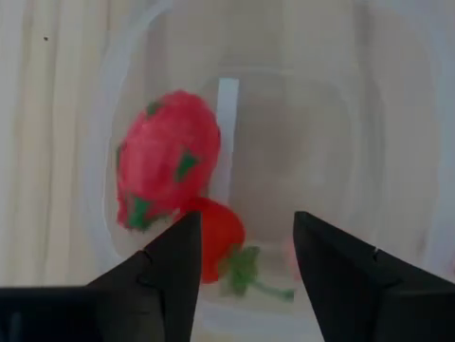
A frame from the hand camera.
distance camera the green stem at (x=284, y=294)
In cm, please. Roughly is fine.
about 18 centimeters
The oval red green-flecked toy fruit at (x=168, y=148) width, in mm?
about 46 millimeters
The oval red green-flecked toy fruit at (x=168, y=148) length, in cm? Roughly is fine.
about 8 centimeters
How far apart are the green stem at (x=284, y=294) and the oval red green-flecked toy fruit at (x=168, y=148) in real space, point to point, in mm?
about 107 millimeters
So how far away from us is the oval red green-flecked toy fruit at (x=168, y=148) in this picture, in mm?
about 146 millimeters
